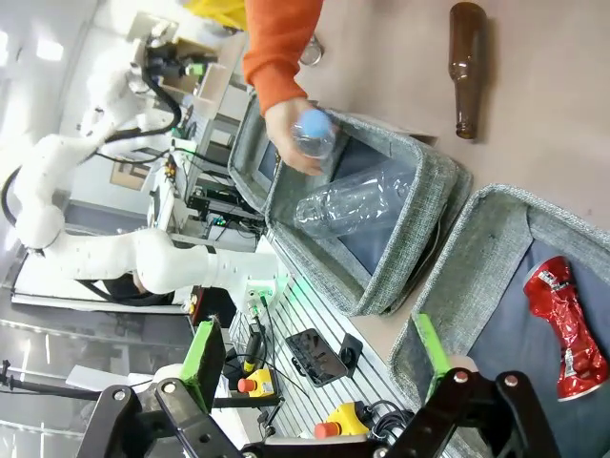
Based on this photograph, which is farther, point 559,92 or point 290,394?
point 290,394

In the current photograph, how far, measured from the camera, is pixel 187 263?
910 mm

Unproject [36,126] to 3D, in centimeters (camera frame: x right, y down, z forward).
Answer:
(-299.8, -121.8, 288.6)

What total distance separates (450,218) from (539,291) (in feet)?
0.50

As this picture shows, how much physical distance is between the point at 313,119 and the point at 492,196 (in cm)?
27.0

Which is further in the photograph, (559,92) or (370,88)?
(370,88)

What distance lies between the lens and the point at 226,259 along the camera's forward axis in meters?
0.98

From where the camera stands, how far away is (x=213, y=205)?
7.961ft

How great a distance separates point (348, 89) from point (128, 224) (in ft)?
17.48

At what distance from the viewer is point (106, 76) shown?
70.8 centimetres

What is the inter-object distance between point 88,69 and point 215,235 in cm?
248.2

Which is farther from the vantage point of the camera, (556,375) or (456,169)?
(456,169)

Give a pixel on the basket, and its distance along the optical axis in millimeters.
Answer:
(458,277), 331 millimeters

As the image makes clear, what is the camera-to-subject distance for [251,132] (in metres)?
0.86

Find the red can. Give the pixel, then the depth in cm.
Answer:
[569,329], 21.9 cm

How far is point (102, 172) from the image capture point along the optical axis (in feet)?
13.79

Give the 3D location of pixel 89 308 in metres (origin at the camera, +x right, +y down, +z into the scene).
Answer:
(-2.304, 0.775, 3.130)

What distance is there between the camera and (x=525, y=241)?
0.30 meters

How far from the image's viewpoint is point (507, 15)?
33.9 centimetres
